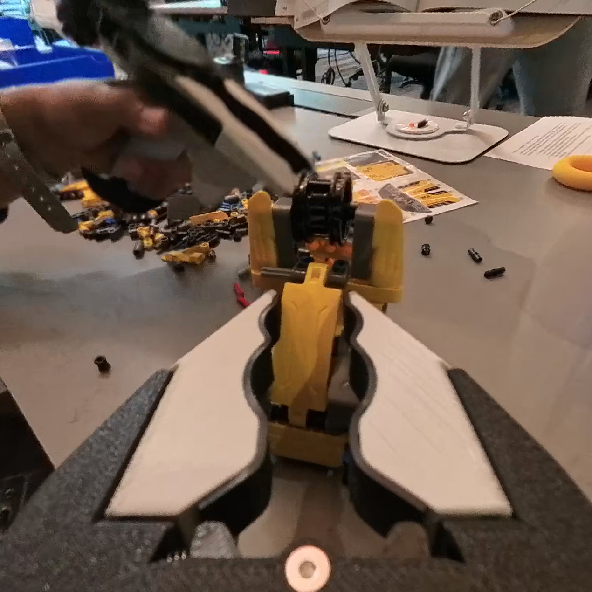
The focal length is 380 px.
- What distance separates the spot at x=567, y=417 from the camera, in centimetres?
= 18.9
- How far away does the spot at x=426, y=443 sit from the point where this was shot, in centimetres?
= 7.1
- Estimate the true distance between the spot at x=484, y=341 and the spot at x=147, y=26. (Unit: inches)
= 11.5
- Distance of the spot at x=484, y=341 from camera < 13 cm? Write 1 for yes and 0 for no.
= 0
